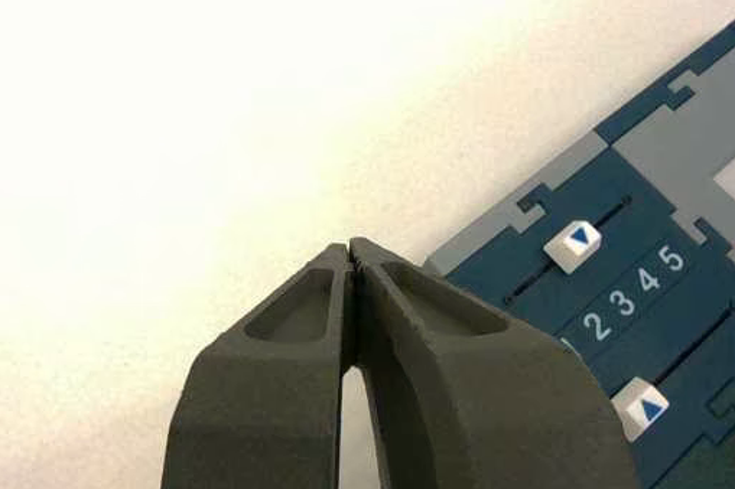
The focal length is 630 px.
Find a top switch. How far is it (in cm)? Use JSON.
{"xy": [571, 247], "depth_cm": 23.9}
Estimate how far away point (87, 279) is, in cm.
33.4
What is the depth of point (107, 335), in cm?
32.2
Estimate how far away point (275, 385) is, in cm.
7.6
